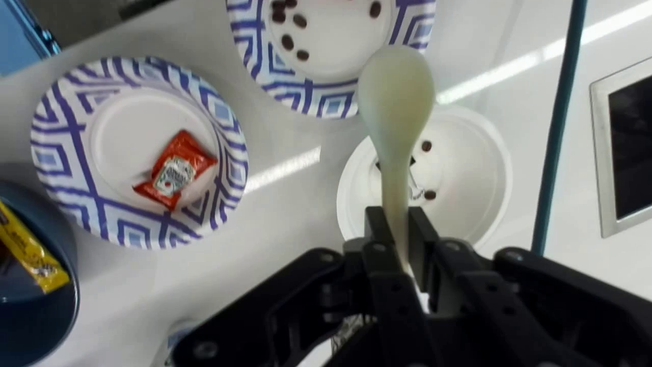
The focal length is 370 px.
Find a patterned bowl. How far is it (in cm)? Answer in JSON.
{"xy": [60, 158], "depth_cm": 27.1}
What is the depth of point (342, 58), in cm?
30.9
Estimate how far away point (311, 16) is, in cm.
29.6
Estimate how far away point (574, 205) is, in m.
0.398
